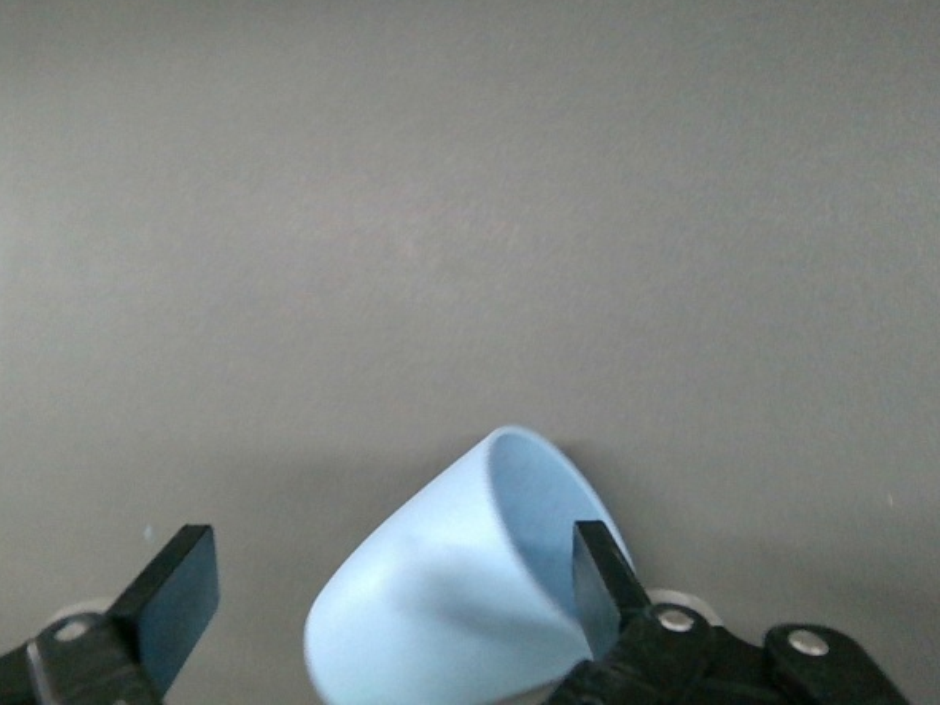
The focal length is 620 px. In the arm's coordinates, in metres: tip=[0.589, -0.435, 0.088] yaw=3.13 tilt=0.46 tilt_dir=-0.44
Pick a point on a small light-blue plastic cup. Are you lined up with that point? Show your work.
Small light-blue plastic cup: at (455, 594)
Going straight down, the gripper lands at: (420, 550)
Offset right in the picture: about 0.011 m
Offset up in the picture: about -0.011 m
Picture right, in the arm's axes = (cos(yaw), sin(yaw)) = (cos(3.13), sin(3.13)) = (-1.000, 0.012)
Picture up, in the arm's axes = (-sin(yaw), cos(yaw)) = (-0.012, -1.000)
Move = offset right * picture right + offset up * picture up = 0.011 * (-1.000, 0.012) + (-0.011) * (-0.012, -1.000) = (-0.011, 0.011) m
Target = tip + move = (0.589, -0.435) + (-0.011, 0.011) = (0.578, -0.424) m
Length of the move = sqrt((-0.011)^2 + 0.011^2) = 0.016 m
Lined up (within 0.02 m)? 0.016 < 0.02, so yes
